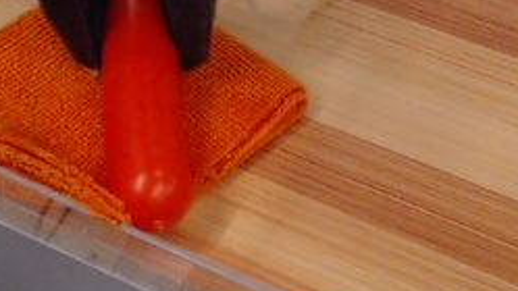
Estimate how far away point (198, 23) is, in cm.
42.4
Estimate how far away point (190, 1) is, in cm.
41.6
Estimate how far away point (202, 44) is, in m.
0.433
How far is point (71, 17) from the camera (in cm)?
42.5
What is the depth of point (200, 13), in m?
0.420
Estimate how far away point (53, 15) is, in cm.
42.5
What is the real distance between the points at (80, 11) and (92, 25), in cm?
1.8
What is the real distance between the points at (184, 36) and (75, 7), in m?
0.038
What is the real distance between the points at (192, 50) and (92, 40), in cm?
3.6
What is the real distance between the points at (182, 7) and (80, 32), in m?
0.039
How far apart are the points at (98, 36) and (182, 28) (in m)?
0.040
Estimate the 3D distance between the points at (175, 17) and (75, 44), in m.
0.040
